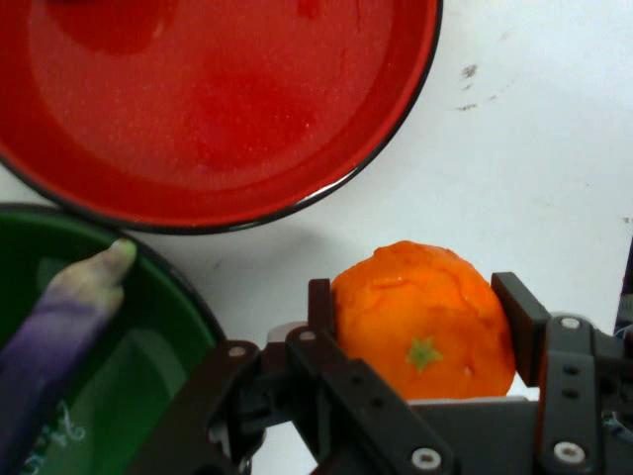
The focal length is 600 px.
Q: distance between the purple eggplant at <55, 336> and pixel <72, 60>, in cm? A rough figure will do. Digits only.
15

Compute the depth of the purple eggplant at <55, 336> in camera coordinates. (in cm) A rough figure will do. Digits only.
26

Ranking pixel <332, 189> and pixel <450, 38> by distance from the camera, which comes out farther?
pixel <450, 38>

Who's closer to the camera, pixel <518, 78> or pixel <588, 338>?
pixel <588, 338>

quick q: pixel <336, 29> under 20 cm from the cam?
no

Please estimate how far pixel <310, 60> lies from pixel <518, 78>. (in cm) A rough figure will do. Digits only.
12

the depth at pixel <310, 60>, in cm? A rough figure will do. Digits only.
32

